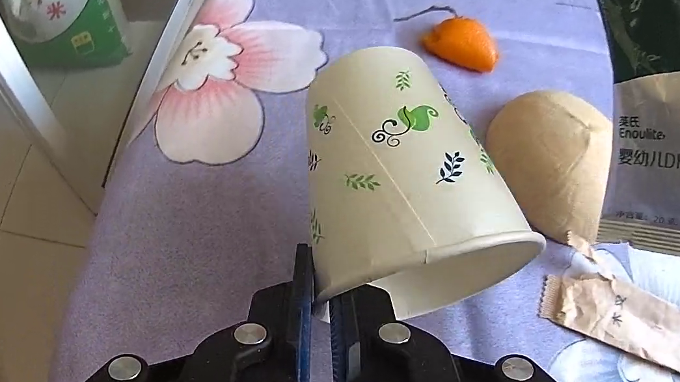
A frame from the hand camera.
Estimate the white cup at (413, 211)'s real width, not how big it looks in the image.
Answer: About 5.7 centimeters across.
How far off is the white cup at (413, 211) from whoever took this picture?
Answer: 9.4 centimeters.
